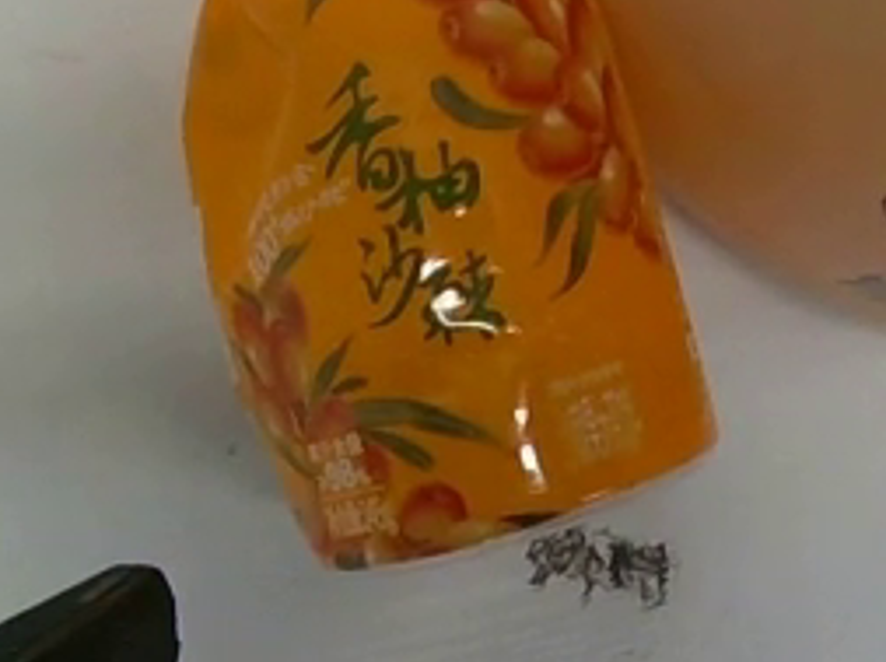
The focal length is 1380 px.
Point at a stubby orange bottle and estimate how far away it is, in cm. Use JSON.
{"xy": [435, 236], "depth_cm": 17.1}
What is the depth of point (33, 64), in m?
0.204
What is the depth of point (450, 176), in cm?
17.0
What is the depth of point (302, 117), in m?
0.173
